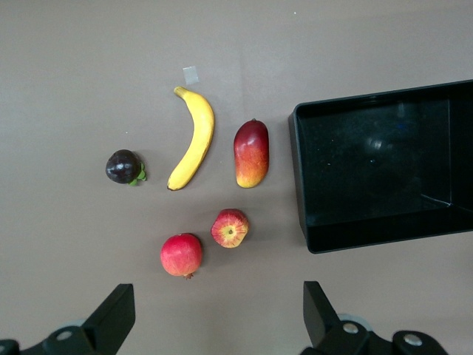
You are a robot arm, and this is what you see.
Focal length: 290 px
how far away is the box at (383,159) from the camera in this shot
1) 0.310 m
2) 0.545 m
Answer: 2) 0.545 m
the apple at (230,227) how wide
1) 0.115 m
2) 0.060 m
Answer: 2) 0.060 m
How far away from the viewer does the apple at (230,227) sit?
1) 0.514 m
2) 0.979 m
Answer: 1) 0.514 m
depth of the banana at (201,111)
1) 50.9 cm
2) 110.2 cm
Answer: 1) 50.9 cm
